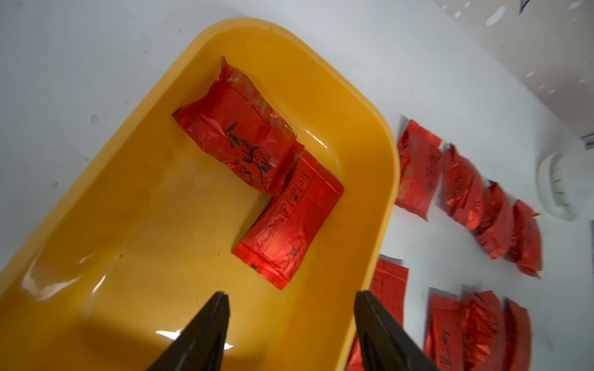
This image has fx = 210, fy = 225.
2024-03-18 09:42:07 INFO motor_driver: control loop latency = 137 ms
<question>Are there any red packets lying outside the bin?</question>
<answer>Yes, several red packets are lying outside the bin.</answer>
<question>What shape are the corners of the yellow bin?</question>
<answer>The corners of the bin are rounded.</answer>
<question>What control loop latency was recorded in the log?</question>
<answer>The recorded control loop latency was 137 ms.</answer>
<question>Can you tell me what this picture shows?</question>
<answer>A yellow bin holding two red packets sits on a white surface, with more red packets lying beside it and two dark gripper fingers at the bottom edge.</answer>
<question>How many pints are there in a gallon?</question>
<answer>Eight pints</answer>
<question>I'm trying to tell which is farther from the camera, the yellow storage box @ (x=128, y=224) or the spot at (x=413, y=17).</question>
<answer>spot at (x=413, y=17)</answer>
